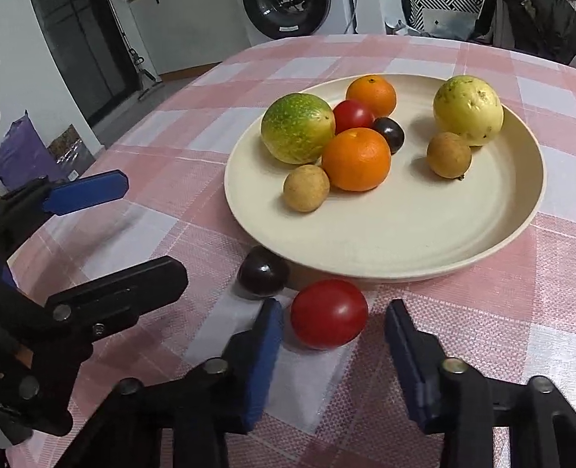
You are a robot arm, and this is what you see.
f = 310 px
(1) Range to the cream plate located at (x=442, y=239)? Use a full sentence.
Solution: Along the camera's viewing axis, the cream plate located at (x=442, y=239) is 5.6 in out.
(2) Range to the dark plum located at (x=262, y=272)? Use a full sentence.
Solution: Along the camera's viewing axis, the dark plum located at (x=262, y=272) is 5.5 in out.
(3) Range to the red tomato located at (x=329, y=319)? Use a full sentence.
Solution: Along the camera's viewing axis, the red tomato located at (x=329, y=319) is 4.5 in out.
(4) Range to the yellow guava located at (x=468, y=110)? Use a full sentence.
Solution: Along the camera's viewing axis, the yellow guava located at (x=468, y=110) is 5.8 in out.
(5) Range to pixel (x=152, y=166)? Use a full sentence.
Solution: Along the camera's viewing axis, pixel (x=152, y=166) is 11.3 in out.
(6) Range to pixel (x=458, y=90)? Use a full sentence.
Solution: Along the camera's viewing axis, pixel (x=458, y=90) is 5.9 in out.
